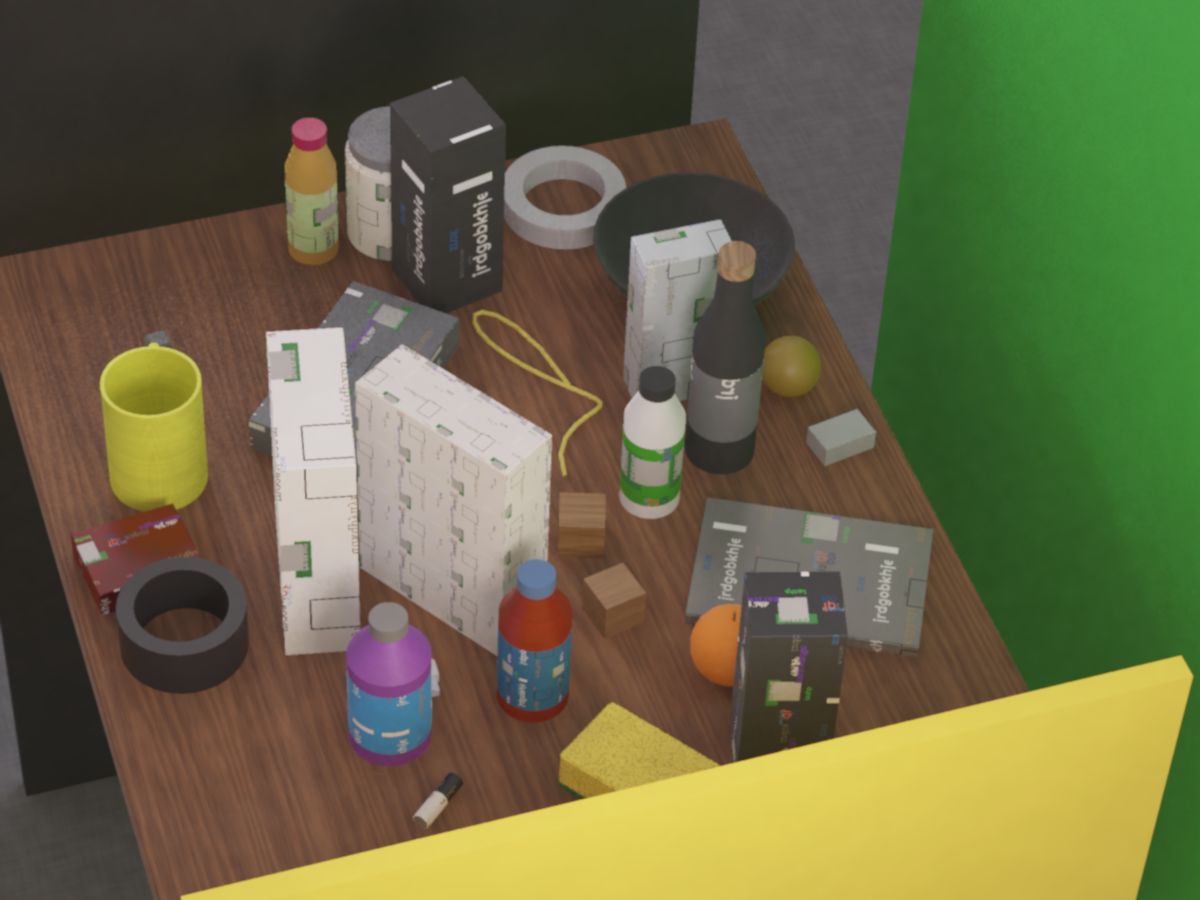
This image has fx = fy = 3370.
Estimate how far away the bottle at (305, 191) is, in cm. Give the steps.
Physical size ≈ 4.4 cm
Endpoints: (286, 192), (336, 190)
Apparent size = √((336 - 286)² + (192 - 190)²) = 50 px
Depth = focal length × physical size / apparent size = 3370 × 4.4 / 50 = 296.6 cm
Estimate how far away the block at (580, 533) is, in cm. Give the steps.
Physical size ≈ 5.3 cm
Endpoints: (580, 557), (582, 493)
Apparent size = √((582 - 580)² + (557 - 493)²) = 64 px
Depth = focal length × physical size / apparent size = 3370 × 5.3 / 64 = 279.1 cm
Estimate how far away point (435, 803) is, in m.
2.610
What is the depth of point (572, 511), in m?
2.791
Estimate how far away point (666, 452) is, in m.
2.784
